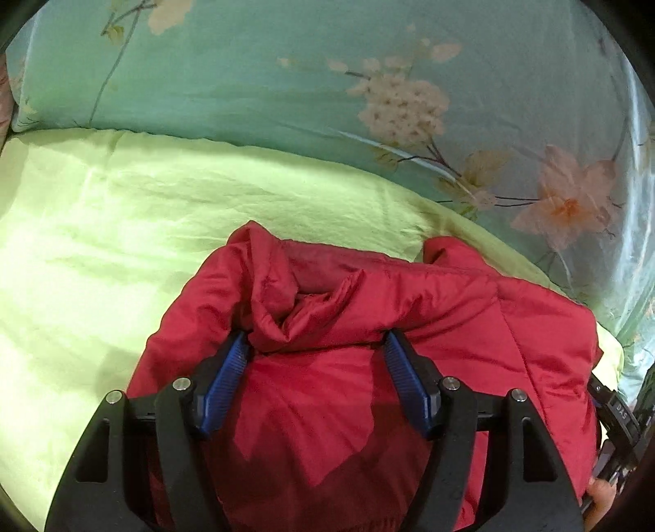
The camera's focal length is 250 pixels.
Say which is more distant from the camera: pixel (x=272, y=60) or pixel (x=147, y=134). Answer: pixel (x=147, y=134)
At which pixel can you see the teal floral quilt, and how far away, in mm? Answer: (x=246, y=82), 104mm
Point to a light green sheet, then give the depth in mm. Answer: (x=123, y=246), 117mm
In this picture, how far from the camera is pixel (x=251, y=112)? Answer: approx. 120mm
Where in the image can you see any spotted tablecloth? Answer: spotted tablecloth not found
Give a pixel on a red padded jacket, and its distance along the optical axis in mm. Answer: (x=450, y=311), 111mm
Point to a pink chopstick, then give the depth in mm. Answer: not found
